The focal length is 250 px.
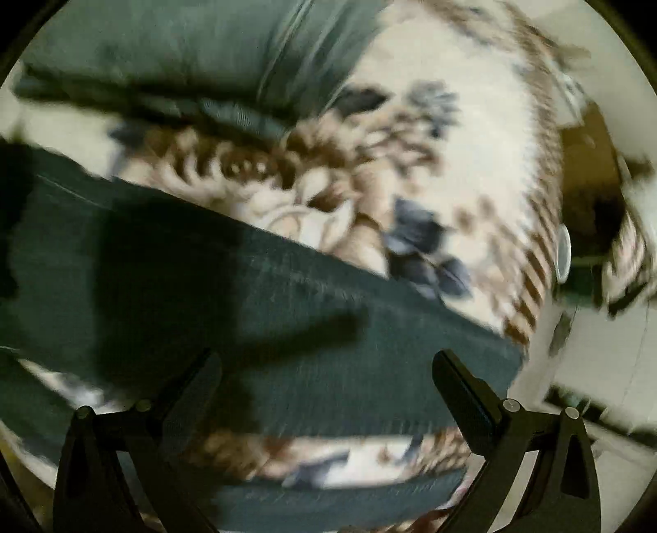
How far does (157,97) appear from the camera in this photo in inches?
3.35

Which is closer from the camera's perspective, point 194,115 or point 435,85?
point 194,115

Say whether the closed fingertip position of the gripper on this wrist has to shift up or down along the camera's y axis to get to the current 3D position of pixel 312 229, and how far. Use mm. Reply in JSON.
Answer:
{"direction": "up", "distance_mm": 59}

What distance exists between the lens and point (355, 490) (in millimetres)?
158

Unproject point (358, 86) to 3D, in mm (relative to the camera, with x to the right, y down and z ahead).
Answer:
(19, -109, 113)

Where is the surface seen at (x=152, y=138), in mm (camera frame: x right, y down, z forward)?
(-88, -71, 93)

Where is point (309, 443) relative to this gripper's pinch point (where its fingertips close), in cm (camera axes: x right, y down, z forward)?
(-1.0, 7.1, 0.8)

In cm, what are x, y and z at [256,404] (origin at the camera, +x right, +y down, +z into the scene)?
(-3.8, 7.1, 12.4)

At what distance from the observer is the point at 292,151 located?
4.44 inches

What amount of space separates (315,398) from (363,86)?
18.2 centimetres

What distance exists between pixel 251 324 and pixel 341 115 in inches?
4.65

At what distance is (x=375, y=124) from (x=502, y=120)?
0.446ft

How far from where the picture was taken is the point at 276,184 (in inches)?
4.48

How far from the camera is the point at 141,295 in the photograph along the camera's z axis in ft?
0.329

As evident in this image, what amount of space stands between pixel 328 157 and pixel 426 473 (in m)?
0.282

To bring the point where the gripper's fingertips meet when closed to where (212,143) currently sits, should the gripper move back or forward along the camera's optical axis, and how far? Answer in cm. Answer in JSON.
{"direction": "back", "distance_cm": 2.7}

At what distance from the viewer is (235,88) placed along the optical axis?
9.9 centimetres

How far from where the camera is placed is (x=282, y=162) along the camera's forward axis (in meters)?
0.113

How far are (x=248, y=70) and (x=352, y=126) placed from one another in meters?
0.065

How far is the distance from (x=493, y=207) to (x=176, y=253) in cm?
20.2

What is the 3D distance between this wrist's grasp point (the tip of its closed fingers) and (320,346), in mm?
3

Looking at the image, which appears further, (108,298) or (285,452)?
(285,452)

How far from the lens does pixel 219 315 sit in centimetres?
11.3

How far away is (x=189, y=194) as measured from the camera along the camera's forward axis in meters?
0.103

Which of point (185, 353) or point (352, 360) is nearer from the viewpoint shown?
point (185, 353)
